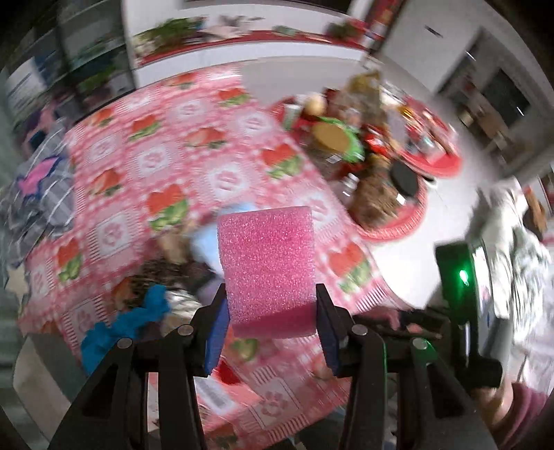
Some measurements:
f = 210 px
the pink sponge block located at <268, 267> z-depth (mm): 101
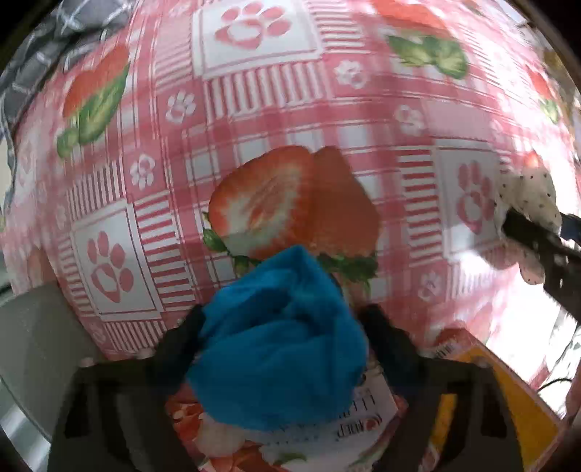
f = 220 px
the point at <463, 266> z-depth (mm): 77
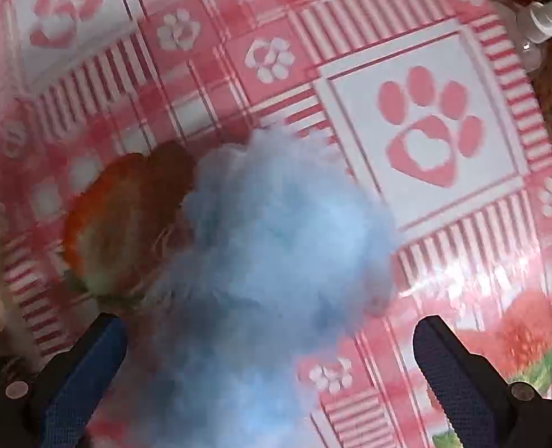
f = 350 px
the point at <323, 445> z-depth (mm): 138
